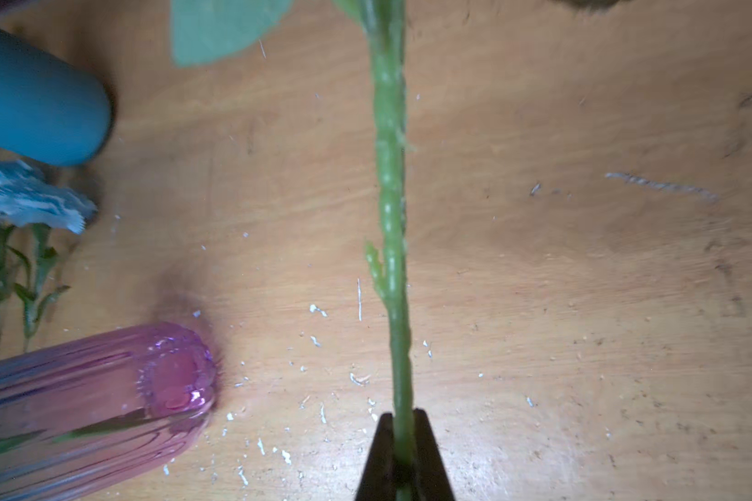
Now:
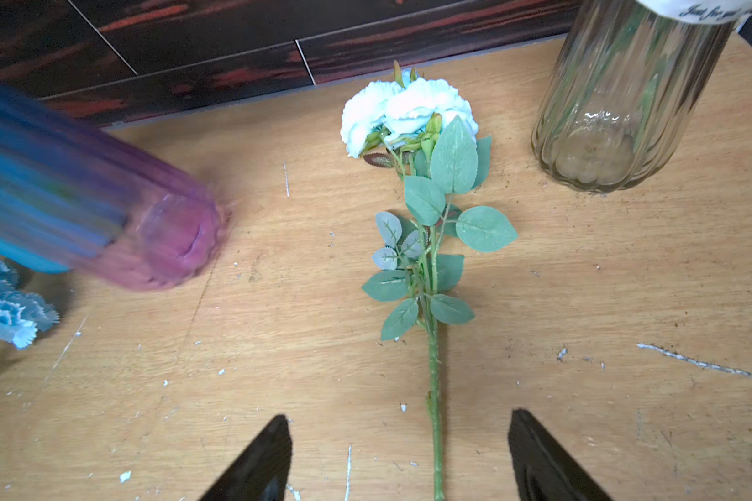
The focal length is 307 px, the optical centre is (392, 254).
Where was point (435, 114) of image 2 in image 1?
out of view
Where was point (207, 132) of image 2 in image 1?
out of view
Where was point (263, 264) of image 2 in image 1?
[257, 136]
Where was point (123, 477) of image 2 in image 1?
[195, 314]
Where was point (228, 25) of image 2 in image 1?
out of view
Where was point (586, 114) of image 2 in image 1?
out of view
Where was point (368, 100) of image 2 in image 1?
out of view
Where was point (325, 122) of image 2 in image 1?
out of view
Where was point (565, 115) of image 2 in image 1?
out of view
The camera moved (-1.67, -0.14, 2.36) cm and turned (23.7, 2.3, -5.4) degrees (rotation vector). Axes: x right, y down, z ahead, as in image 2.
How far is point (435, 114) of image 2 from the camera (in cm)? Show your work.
Same point in image 1: out of view, so can't triangulate
Estimated depth ≈ 23.4 cm
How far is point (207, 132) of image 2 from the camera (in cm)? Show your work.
Same point in image 1: out of view, so can't triangulate
Estimated depth ≈ 39.0 cm
